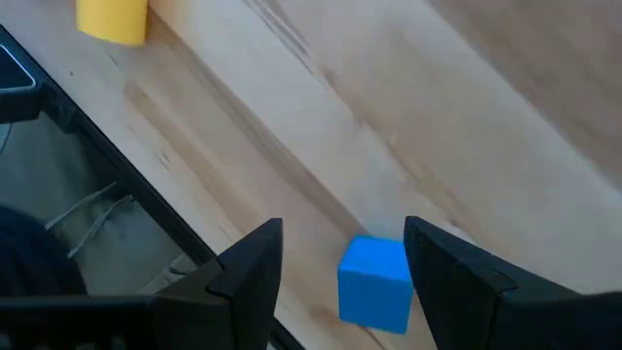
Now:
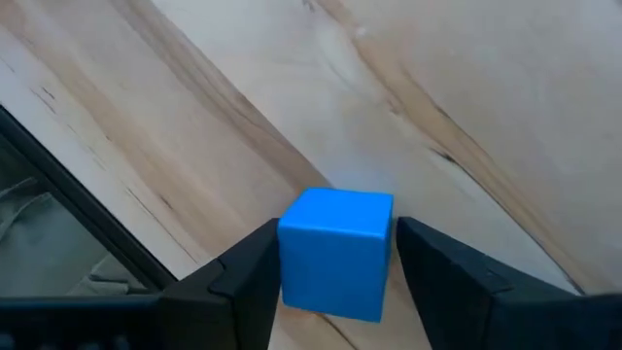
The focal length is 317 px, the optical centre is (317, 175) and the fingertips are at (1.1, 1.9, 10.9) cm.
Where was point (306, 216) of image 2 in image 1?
[356, 260]
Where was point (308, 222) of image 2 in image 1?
[360, 267]
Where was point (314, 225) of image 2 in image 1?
[364, 269]
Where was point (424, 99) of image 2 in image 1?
[436, 183]
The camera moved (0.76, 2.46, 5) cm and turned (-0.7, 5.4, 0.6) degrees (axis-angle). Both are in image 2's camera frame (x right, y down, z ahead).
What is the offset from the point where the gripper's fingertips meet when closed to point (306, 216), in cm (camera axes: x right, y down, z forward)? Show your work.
Match in image 1: (356, 260)
Lens distortion: small
With the camera's turn undone = (356, 260) rotated by (0.7, -5.4, -0.6) degrees = (327, 255)
Shift in y = 255 - 216 = 39 px
Pixels from centre = 255 - 175 = 80 px
Depth = (focal length * move down - pixels from centre * move ahead) / shift = (317 * 2.46 - 80 * 5) / 39 = (779.82 - 400) / 39 = 379.82 / 39 = 9.7 cm
Right of the camera = (x - centre x) * depth / focal length = (306 - 317) * 9.7 / 317 = -0.3 cm
Down from the camera = (y - centre y) * depth / focal length = (216 - 175) * 9.7 / 317 = 1.3 cm
From the fingertips = (right, down, depth) - fingertips = (-0.3, 1.3, 9.7) - (1.1, 1.9, 10.9) = (-1.4, -0.6, -1.2) cm
Between the fingers? yes
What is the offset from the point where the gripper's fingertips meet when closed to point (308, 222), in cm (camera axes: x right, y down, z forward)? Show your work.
Match in image 1: (360, 267)
Lens distortion: small
With the camera's turn undone = (360, 267) rotated by (0.7, -5.4, -0.6) degrees = (331, 262)
Shift in y = 262 - 222 = 40 px
Pixels from centre = 262 - 175 = 87 px
Depth = (focal length * move down - pixels from centre * move ahead) / shift = (317 * 2.46 - 87 * 5) / 40 = (779.82 - 435) / 40 = 344.82 / 40 = 8.6 cm
Right of the camera = (x - centre x) * depth / focal length = (308 - 317) * 8.6 / 317 = -0.2 cm
Down from the camera = (y - centre y) * depth / focal length = (222 - 175) * 8.6 / 317 = 1.3 cm
From the fingertips = (right, down, depth) - fingertips = (-0.2, 1.3, 8.6) - (1.1, 1.9, 10.9) = (-1.3, -0.6, -2.3) cm
Between the fingers? maybe
